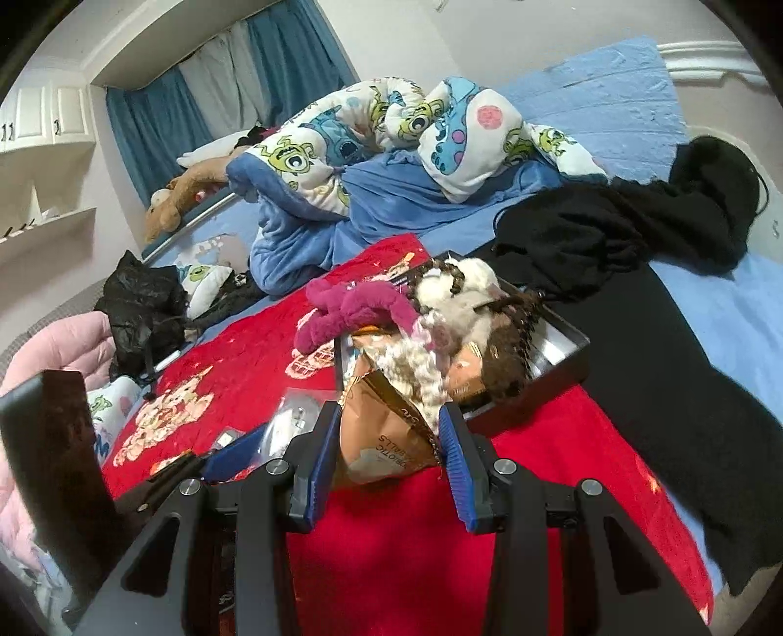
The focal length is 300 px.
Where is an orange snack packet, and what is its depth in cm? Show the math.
Location: (386, 435)
Edges: (341, 420), (428, 426)
Apparent size = √((428 - 341)² + (426 - 420)²) = 87 px
True size ≈ 3.4 cm
Distance from the camera = focal length · true size / apparent size = 300 · 3.4 / 87 = 11.7 cm
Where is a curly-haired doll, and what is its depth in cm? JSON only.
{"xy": [507, 355], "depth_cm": 19.2}
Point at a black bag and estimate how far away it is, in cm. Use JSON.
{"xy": [142, 304], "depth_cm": 98.7}
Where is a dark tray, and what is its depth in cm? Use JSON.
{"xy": [562, 365], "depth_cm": 19.4}
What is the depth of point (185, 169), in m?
1.470
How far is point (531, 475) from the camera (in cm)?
7.3
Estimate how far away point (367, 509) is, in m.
0.206
